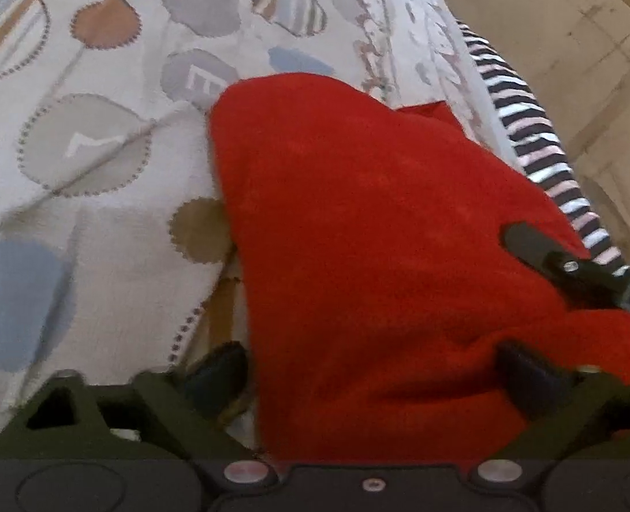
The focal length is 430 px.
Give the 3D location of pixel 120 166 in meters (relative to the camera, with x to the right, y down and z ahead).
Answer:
(-0.091, -0.040, 0.183)

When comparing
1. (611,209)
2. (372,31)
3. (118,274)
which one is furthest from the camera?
(611,209)

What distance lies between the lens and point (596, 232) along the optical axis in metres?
0.465

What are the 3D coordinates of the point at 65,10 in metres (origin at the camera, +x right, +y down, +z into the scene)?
(-0.154, -0.140, 0.193)

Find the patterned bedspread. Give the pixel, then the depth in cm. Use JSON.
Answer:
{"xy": [79, 77], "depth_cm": 18.6}

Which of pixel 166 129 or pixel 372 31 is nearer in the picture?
pixel 166 129

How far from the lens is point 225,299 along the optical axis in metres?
0.181

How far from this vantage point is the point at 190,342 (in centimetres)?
16.3

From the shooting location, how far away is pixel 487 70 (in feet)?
1.921

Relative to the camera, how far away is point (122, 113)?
0.636ft

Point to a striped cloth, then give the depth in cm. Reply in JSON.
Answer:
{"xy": [532, 123], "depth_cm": 54.2}

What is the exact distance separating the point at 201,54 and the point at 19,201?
14.8 cm

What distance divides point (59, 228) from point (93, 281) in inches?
1.08

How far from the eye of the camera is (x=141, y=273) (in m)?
0.167

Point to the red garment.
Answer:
(369, 220)

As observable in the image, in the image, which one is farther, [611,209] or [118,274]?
[611,209]

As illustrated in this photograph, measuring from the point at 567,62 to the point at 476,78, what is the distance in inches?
17.93

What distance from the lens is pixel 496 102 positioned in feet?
1.837

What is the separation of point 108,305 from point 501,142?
420mm

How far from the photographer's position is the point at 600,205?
2.240 ft
